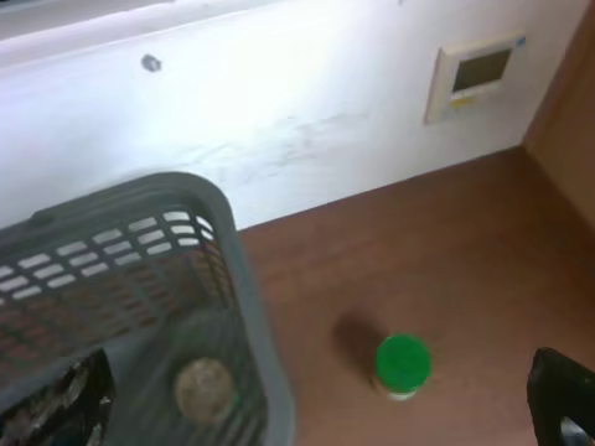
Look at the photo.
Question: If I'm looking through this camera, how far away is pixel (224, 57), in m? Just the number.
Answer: 0.436

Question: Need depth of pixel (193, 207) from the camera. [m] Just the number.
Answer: 0.406

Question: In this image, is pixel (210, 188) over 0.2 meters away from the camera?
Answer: Yep.

